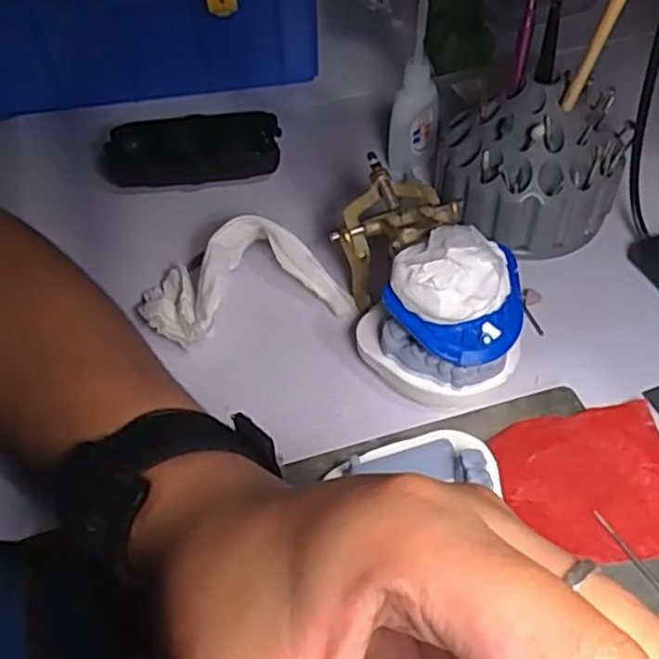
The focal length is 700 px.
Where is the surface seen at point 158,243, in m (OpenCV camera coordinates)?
(-0.121, -0.061, 0.494)

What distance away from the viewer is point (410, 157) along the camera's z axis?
0.461 m

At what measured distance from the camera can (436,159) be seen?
18.18 inches

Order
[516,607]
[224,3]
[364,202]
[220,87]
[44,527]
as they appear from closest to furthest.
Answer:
[516,607]
[44,527]
[364,202]
[224,3]
[220,87]

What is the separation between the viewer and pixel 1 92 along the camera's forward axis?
503 millimetres

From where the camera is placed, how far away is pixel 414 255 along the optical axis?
0.307 meters

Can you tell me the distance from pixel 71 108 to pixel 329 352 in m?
0.301

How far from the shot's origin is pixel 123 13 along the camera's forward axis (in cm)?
47.4

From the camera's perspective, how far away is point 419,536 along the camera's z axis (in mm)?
139

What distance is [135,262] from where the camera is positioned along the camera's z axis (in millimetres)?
515

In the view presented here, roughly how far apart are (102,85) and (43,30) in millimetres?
54

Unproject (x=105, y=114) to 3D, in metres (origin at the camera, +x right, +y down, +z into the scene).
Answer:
(-0.171, -0.164, 0.531)

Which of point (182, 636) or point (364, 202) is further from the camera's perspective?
point (364, 202)

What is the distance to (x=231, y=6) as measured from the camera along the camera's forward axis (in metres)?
0.486

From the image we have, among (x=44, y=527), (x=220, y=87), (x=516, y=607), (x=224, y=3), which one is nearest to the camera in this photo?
(x=516, y=607)

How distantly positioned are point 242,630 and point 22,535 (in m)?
0.200

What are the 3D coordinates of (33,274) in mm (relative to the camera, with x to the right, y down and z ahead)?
(-129, -24, 305)

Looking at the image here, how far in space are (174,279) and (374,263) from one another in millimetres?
117

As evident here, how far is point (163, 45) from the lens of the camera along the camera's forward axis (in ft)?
1.621

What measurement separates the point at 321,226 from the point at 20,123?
0.873ft

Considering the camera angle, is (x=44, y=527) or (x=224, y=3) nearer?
(x=44, y=527)

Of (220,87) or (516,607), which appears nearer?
(516,607)

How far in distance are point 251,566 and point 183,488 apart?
0.171 feet
